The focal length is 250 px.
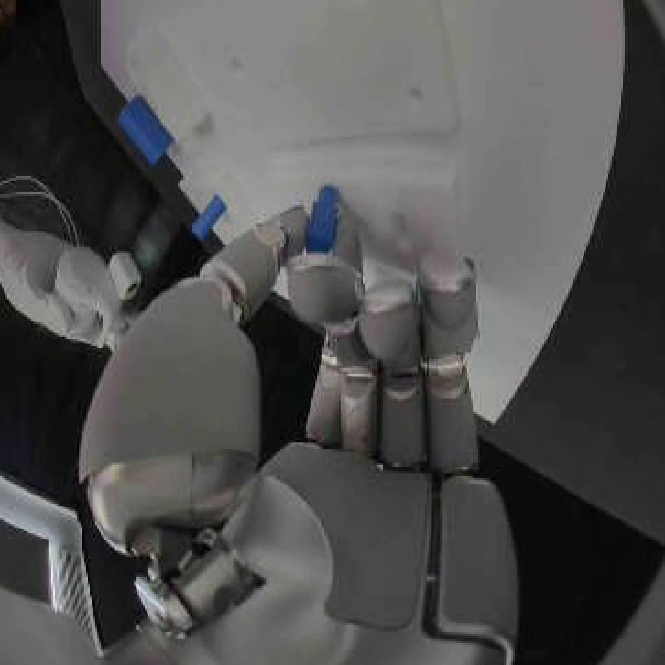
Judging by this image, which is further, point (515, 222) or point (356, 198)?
point (356, 198)

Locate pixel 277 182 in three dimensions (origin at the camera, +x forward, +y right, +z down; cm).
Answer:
(15.3, -3.5, -8.0)

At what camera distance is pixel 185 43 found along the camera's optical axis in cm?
8.4

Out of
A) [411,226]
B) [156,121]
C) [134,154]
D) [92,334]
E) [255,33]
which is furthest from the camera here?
[134,154]

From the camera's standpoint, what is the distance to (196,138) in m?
0.170

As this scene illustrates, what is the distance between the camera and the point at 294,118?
96 mm

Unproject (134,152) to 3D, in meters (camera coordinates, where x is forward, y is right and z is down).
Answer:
(0.371, -0.417, -0.303)

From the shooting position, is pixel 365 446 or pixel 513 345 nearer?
pixel 365 446

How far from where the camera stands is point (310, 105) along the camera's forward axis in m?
0.086

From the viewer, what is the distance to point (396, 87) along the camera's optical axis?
62 millimetres

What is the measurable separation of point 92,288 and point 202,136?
0.252 metres

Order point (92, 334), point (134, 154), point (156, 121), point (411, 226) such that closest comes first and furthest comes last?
point (411, 226) < point (156, 121) < point (92, 334) < point (134, 154)

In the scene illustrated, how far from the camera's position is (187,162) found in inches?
8.65

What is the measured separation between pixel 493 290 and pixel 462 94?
79mm

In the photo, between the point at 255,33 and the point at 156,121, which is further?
the point at 156,121

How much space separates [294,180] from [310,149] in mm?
27

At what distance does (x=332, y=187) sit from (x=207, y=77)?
0.093 meters

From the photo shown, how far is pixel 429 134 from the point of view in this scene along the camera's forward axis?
2.97 inches

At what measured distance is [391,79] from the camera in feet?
0.202

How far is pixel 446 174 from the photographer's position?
0.262 ft

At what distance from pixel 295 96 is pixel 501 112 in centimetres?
7.7

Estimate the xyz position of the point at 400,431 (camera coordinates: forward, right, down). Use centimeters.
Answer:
(9.0, 2.5, 2.9)
